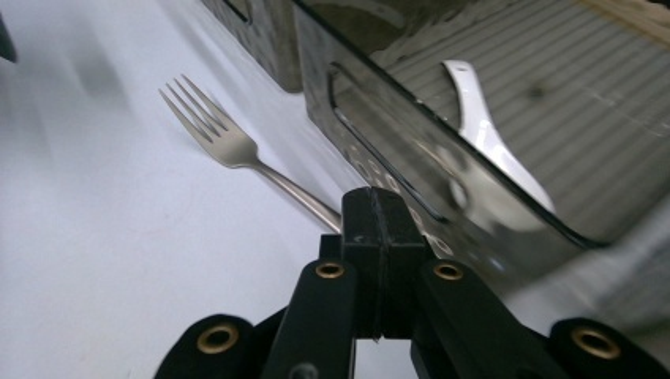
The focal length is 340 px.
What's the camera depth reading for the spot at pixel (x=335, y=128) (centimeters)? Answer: 18.0 centimetres
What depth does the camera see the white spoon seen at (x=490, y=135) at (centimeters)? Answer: 18.2 centimetres
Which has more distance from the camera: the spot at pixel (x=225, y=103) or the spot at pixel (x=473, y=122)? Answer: the spot at pixel (x=225, y=103)
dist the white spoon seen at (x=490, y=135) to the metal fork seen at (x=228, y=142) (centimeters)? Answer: 14.7 centimetres
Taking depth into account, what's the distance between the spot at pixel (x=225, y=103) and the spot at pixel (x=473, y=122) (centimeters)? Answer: 14.9 centimetres
